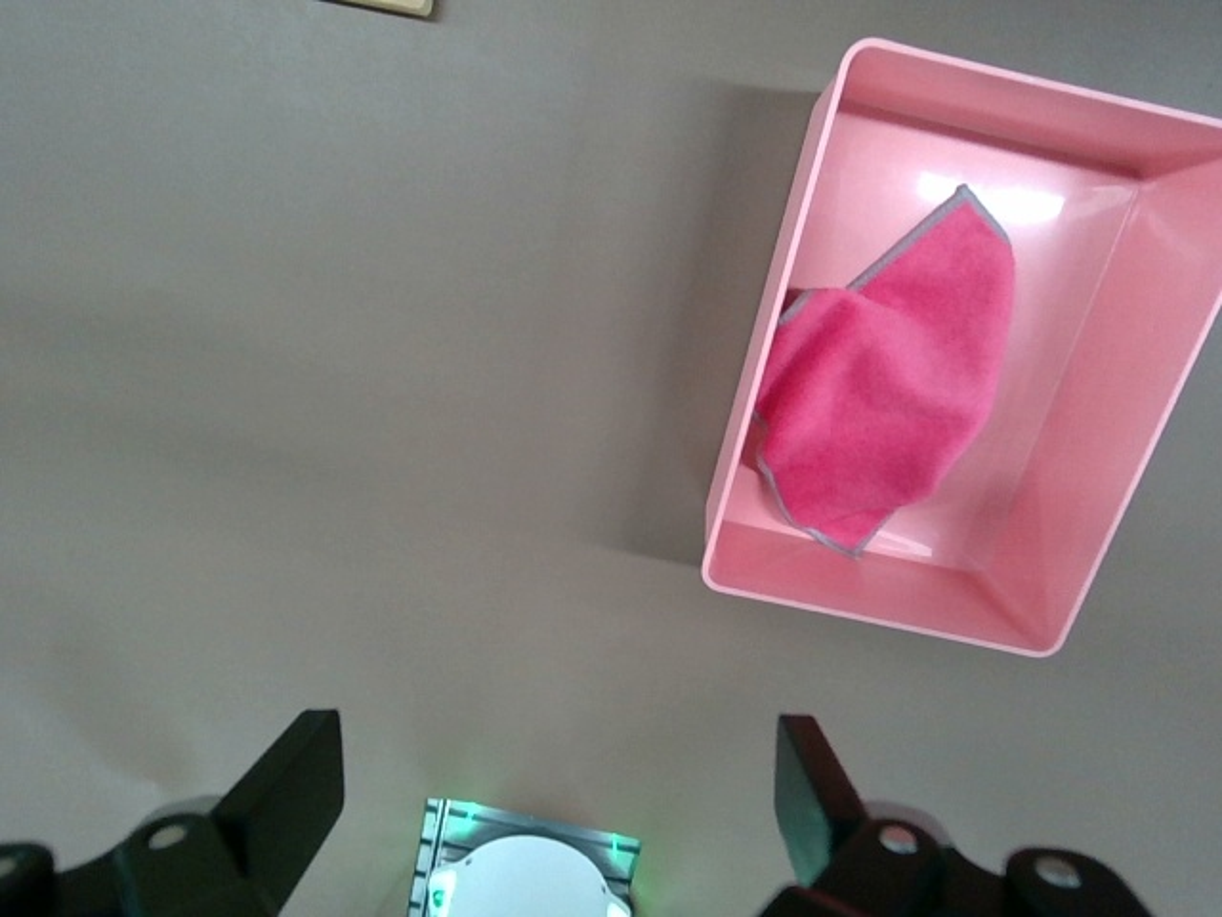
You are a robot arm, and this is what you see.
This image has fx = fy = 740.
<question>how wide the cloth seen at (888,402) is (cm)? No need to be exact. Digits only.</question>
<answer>14</answer>
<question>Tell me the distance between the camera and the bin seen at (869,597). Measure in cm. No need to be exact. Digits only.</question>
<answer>50</answer>
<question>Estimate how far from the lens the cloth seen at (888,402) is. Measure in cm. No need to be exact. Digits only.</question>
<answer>49</answer>
